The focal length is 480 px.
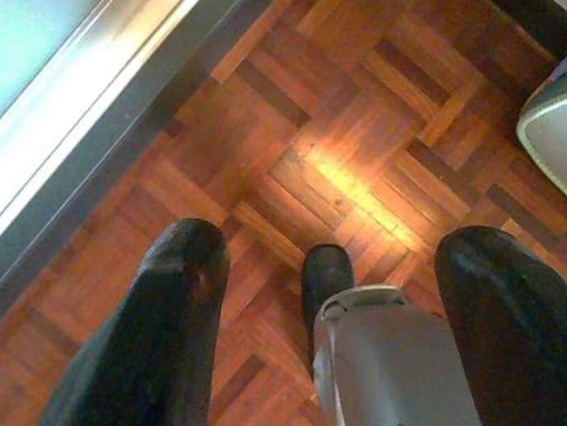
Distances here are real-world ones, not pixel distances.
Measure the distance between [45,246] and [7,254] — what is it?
48 mm

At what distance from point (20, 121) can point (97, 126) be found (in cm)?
7.6

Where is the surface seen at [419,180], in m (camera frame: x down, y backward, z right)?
(-0.043, -0.639, 0.181)

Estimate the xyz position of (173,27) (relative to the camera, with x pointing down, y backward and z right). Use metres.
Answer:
(-0.206, -0.538, -0.122)

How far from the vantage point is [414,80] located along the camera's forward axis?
2.085 feet

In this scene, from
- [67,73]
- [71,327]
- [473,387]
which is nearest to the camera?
[473,387]

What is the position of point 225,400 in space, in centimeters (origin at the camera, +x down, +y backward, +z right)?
(24.9, -63.3, -7.8)

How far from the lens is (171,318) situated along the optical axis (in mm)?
68

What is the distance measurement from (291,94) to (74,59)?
0.863 ft

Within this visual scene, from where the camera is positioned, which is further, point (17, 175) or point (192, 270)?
point (17, 175)

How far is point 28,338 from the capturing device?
62.3cm

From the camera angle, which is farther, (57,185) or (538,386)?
(57,185)

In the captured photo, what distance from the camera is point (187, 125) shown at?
637 mm

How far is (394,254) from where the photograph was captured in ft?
2.10

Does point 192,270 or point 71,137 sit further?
point 71,137

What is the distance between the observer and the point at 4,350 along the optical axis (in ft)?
2.04

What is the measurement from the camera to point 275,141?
0.64m

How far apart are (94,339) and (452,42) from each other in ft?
2.18

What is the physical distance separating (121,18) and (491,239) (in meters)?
0.53

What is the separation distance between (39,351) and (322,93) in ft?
1.64

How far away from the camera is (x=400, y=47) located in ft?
2.08

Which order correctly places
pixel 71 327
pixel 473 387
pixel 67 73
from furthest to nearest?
1. pixel 71 327
2. pixel 67 73
3. pixel 473 387

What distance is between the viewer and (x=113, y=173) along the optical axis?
0.62 meters
